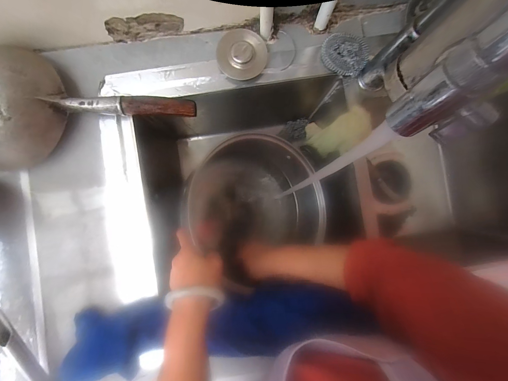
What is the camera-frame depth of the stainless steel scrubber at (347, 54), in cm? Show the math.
Opposite edges: (320, 54), (369, 54)
True span across the line of sight ≈ 8.3 cm
Apparent span = 369 - 320 = 49 px
Focal length ≈ 230 px
Distance = focal length * true span / apparent span = 230 * 8.3 / 49 = 39.0 cm
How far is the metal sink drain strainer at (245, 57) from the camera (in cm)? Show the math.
Opposite edges: (242, 28), (242, 80)
True span across the line of sight ≈ 8.8 cm
Apparent span = 80 - 28 = 52 px
Distance = focal length * true span / apparent span = 230 * 8.8 / 52 = 38.9 cm
